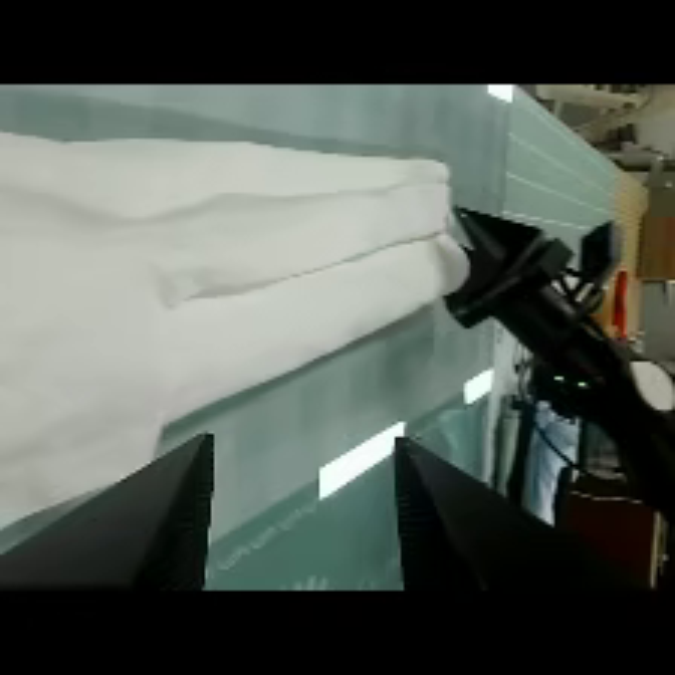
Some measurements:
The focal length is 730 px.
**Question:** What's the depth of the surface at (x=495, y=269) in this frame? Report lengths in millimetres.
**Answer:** 584 mm from the camera.

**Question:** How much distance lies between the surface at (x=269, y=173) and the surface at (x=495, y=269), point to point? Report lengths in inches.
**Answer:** It comes to 9.2 in.

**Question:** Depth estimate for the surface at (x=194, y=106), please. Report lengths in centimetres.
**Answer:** Roughly 37.4 cm.

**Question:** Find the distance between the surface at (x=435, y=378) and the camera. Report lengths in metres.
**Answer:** 0.729 m from the camera.

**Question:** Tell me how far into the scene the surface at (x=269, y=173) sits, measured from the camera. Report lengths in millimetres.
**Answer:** Looks like 433 mm.

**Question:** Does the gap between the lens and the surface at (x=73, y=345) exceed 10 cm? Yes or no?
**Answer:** yes

